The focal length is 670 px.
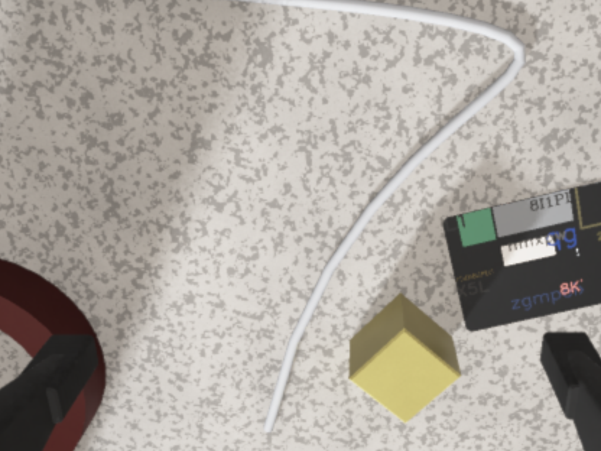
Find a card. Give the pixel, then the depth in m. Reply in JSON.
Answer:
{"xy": [559, 250], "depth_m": 0.264}

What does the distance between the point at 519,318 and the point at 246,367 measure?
0.397 feet

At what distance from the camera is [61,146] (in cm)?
26.8

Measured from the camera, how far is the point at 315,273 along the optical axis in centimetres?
27.8

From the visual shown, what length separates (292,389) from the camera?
300mm

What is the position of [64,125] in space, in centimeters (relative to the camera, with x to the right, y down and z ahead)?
(-8.9, -3.8, 26.5)

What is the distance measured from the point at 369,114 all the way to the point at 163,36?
3.14 inches

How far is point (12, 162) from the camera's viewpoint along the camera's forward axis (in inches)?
10.71

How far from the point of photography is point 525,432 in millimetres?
298

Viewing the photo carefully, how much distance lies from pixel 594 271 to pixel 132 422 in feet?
0.710

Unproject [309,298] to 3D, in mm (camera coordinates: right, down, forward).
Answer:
(4, 31, 279)

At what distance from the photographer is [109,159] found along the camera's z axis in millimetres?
268

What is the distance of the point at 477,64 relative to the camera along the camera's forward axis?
24.1 centimetres

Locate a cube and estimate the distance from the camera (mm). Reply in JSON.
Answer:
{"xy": [403, 359], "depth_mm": 253}

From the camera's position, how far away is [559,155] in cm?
25.1

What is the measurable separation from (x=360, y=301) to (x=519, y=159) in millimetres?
87
